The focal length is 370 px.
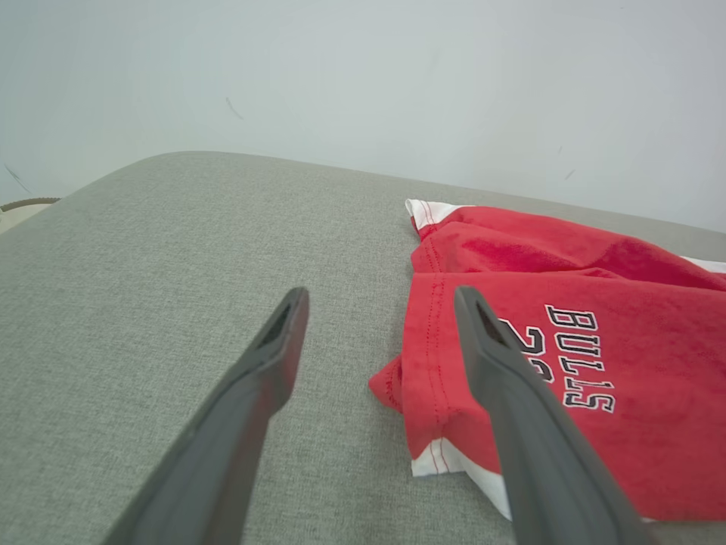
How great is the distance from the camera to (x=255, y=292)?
0.760 feet

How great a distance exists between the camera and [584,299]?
0.627 ft

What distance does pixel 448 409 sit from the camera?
14.5cm

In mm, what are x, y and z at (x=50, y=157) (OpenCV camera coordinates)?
(-551, -203, 637)

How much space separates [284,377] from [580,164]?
63.3 cm

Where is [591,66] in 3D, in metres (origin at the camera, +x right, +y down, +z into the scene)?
(0.319, -0.290, 0.492)

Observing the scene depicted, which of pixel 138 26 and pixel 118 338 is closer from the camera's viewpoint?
pixel 118 338

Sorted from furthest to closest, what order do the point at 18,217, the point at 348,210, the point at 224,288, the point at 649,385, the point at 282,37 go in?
the point at 18,217 → the point at 282,37 → the point at 348,210 → the point at 224,288 → the point at 649,385

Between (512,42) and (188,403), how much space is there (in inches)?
22.32

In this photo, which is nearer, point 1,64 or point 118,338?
point 118,338

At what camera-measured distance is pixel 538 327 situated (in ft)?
0.606

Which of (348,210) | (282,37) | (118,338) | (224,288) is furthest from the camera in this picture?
(282,37)

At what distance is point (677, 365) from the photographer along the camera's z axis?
0.173m

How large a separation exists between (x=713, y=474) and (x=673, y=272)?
0.415 feet

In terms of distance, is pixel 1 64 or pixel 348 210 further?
pixel 1 64

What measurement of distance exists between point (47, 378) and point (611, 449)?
26.2cm

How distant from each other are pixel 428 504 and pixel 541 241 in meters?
0.173

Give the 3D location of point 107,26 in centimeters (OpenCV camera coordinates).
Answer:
(-37.6, -36.1, 52.2)

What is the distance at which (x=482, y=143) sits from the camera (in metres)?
0.563

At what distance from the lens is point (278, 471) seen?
0.158 metres

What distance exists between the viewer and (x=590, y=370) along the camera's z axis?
0.566ft

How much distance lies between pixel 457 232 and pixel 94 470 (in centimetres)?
22.0

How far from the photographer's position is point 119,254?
255 millimetres
